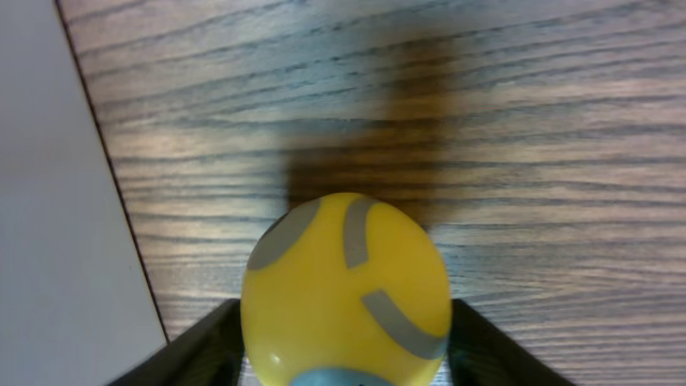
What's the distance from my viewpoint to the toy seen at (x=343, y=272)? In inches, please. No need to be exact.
It's roughly 3 in from the lens.
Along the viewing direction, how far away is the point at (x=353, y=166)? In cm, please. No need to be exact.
Its depth is about 11 cm.
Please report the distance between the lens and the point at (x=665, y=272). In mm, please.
113 mm or so.
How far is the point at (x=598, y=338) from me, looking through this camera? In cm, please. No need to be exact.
I'd say 13 cm.
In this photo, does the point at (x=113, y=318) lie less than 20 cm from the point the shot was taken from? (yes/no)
Yes
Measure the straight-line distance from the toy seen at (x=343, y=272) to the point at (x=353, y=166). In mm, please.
Around 44 mm.
